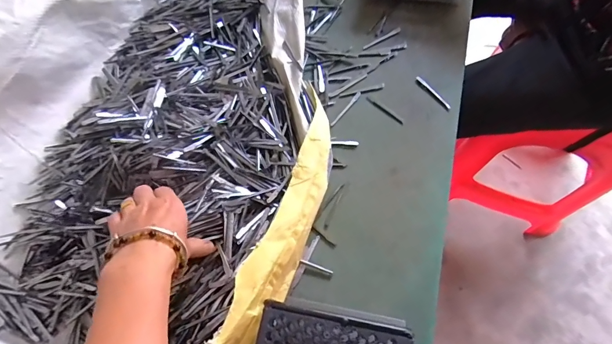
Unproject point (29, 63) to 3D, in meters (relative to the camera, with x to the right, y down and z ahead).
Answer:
(-0.372, -0.146, 0.473)

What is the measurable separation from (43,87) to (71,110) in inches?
1.96

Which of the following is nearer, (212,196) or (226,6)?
(212,196)

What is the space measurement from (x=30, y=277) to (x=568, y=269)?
1227 millimetres

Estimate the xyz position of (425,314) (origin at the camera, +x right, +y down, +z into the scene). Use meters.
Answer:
(0.134, 0.159, 0.384)

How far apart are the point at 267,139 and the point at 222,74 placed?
0.450 feet

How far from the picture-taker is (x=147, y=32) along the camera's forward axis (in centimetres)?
55.0

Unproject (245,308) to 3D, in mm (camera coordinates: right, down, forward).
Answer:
(-61, 138, 350)

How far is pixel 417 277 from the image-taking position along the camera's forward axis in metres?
0.397

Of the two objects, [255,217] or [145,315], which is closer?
[145,315]

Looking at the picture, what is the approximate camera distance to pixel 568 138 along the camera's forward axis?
655 millimetres

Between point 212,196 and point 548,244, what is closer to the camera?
point 212,196

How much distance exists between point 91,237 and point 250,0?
424 millimetres

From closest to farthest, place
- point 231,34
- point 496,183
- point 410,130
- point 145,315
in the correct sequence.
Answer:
point 145,315
point 410,130
point 231,34
point 496,183

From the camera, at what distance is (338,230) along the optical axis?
0.436 metres

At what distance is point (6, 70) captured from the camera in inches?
17.81

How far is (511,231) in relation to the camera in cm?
94.8

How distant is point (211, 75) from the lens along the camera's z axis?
0.511 m

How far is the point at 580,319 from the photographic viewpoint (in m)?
0.905

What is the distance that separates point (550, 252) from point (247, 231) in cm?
98.6

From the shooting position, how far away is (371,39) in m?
0.549

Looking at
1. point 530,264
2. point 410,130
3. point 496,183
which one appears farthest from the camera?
point 496,183

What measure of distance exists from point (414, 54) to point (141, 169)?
42.8 cm
